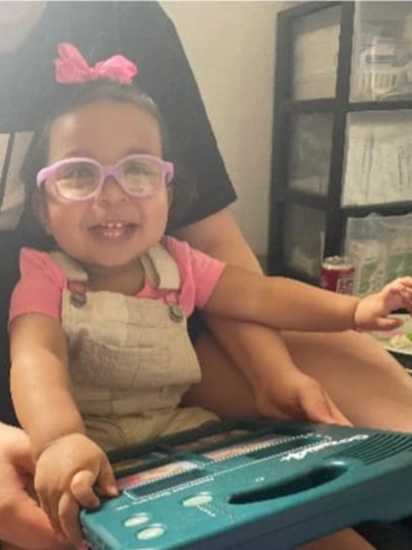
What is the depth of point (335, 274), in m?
0.977
